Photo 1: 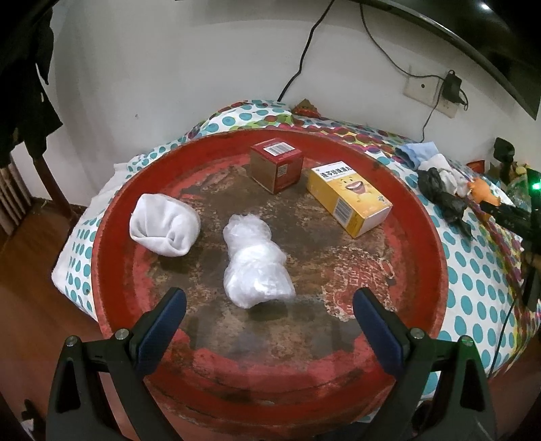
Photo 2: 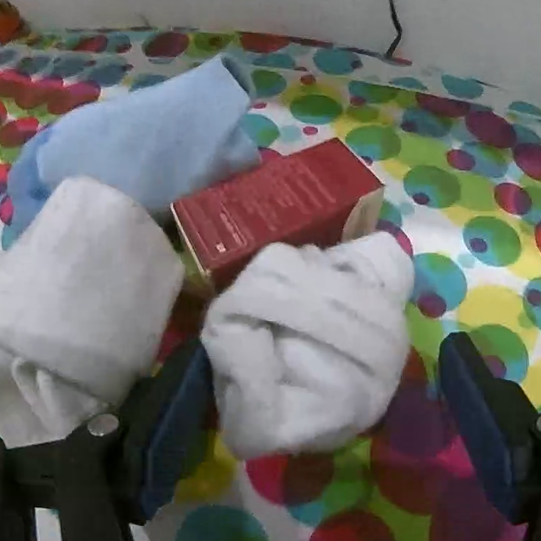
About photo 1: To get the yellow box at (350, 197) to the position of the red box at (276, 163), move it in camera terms 3 in to the left, 1 in up and 0 in forward.
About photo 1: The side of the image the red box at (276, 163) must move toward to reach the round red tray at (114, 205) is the left.
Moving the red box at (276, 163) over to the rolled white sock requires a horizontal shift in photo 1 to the left.
